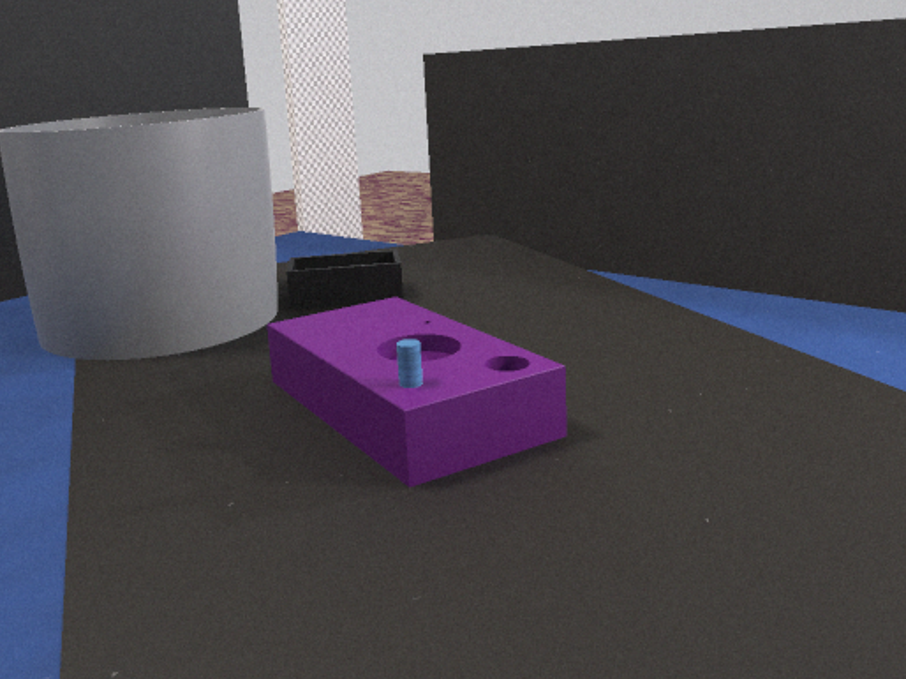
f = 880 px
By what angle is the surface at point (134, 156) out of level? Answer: 90°
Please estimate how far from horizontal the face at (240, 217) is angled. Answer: 88°
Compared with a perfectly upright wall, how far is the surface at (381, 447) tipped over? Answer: 0°
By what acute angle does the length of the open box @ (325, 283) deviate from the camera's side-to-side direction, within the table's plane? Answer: 7°
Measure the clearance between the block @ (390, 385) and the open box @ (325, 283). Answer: 4 inches
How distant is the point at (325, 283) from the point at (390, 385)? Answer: 10 inches
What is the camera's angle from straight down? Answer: 72°
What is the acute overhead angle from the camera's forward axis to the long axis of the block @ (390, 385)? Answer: 32°
